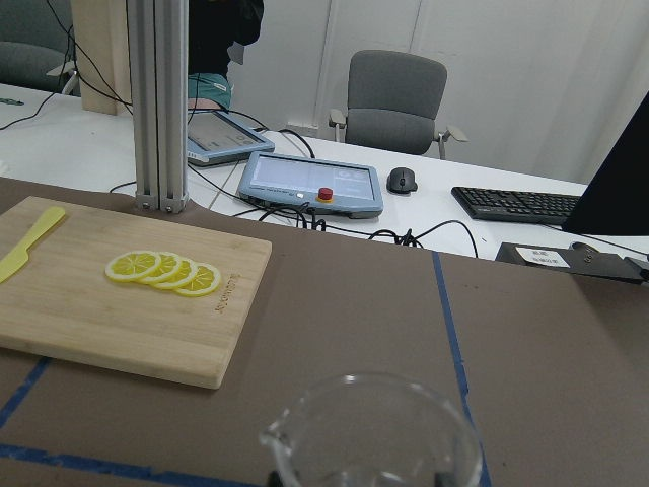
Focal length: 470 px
The estimated depth of the surface at 345,215 from the camera is 96 cm.
In camera coordinates, the surface at 545,127 has a depth of 252 cm.
The distance separating the surface at 148,236 and the surface at 345,215 is roughly 46 cm.
The camera depth at the surface at 534,434 is 44 cm.
The extra depth of the surface at 513,128 over the surface at 161,320 is 207 cm.
The surface at 286,68 lies at roughly 242 cm from the camera.
